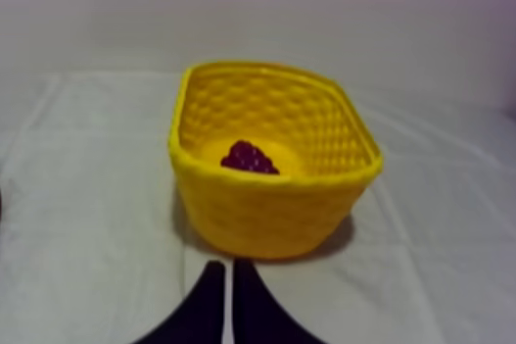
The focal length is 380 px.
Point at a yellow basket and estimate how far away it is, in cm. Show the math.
Pixel: (263, 215)
Opposite edges: (170, 149), (376, 174)
Apparent size = √((376 − 170)² + (174 − 149)²) = 208 px
Real size ≈ 16.2 cm
Distance from the camera = focal length × real size / apparent size = 380 × 16.2 / 208 = 29.6 cm
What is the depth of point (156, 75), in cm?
61.6
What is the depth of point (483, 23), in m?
0.595
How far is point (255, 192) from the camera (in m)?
0.275
